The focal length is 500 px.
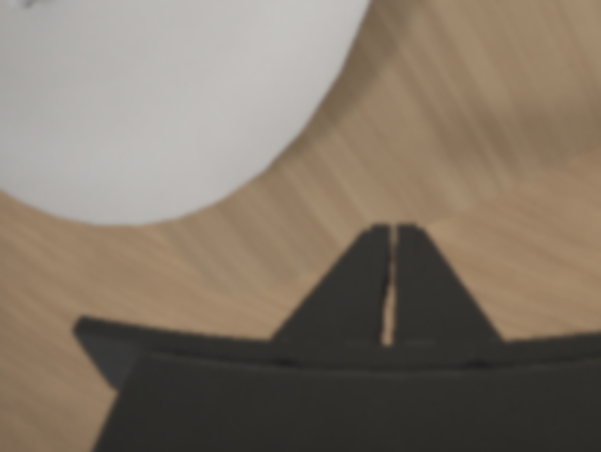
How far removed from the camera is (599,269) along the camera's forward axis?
0.197 metres

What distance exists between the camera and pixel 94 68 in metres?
0.180

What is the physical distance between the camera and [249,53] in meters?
0.152

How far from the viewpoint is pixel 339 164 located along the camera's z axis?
18.6cm

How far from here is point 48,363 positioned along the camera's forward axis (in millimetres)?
374

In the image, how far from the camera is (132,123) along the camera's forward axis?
185mm

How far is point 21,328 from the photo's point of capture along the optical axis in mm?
348

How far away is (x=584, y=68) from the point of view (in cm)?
14.0

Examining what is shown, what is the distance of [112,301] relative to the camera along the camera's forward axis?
285 millimetres
